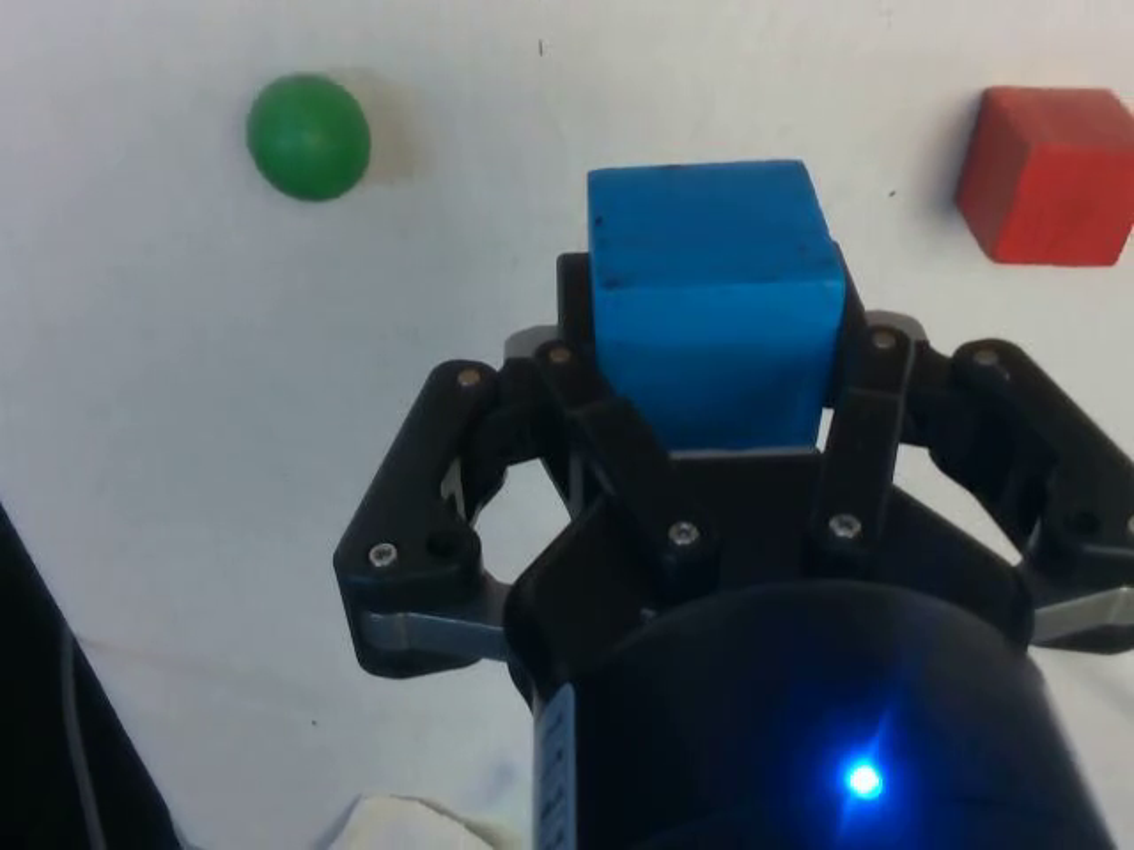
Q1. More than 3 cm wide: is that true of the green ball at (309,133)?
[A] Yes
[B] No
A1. [A]

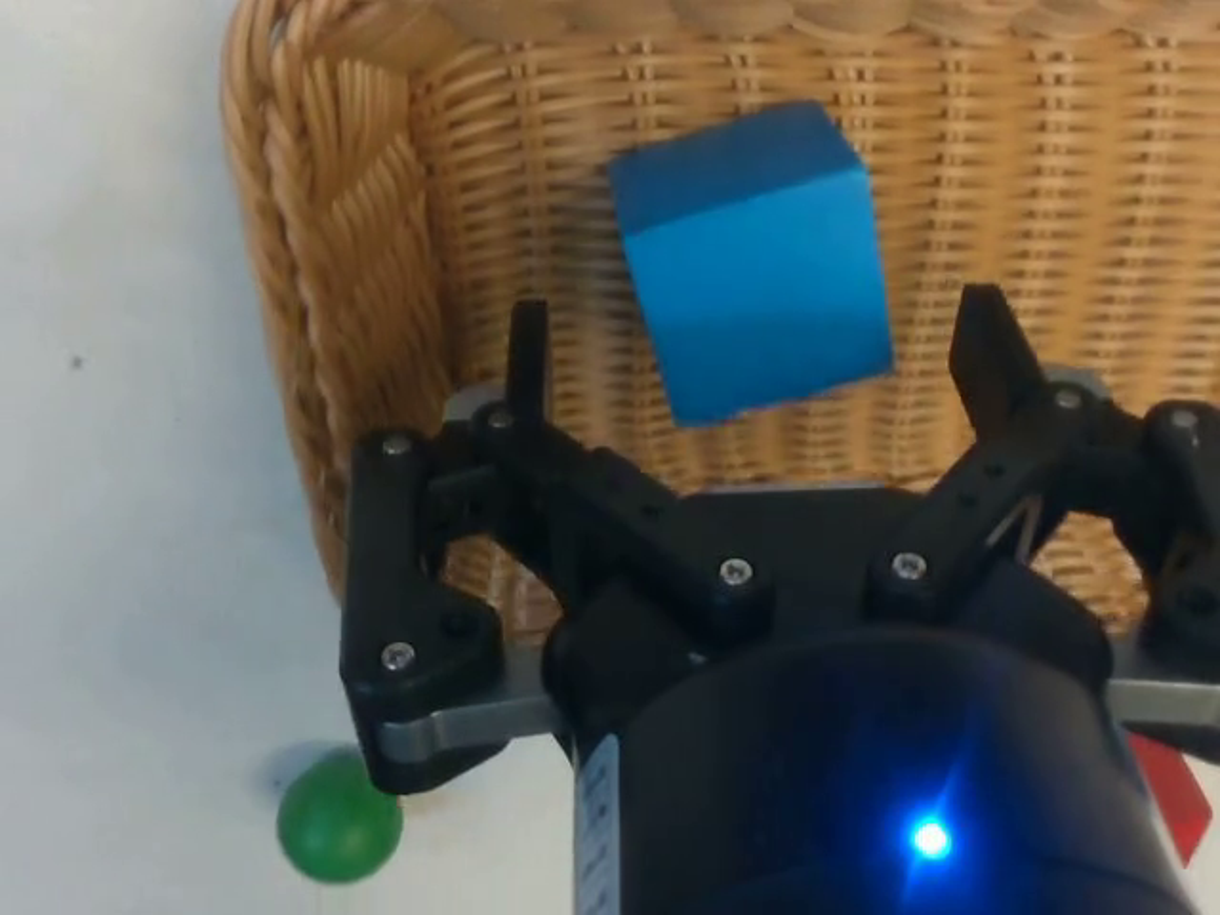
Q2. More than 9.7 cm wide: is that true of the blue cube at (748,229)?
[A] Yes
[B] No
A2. [B]

